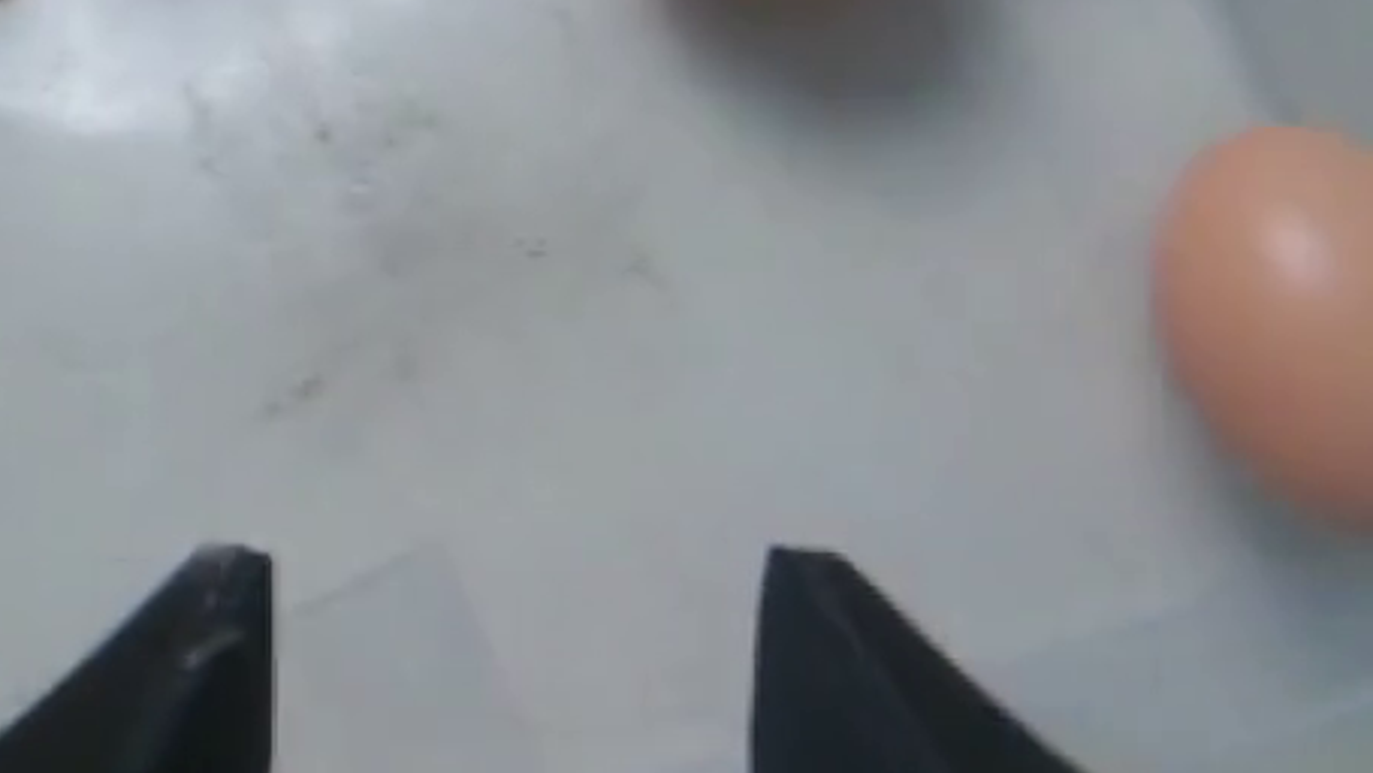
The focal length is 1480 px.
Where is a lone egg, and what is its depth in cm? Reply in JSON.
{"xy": [1332, 324], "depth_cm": 19.2}
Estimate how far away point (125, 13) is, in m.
0.26
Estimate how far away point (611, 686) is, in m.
0.23
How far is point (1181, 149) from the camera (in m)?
0.24
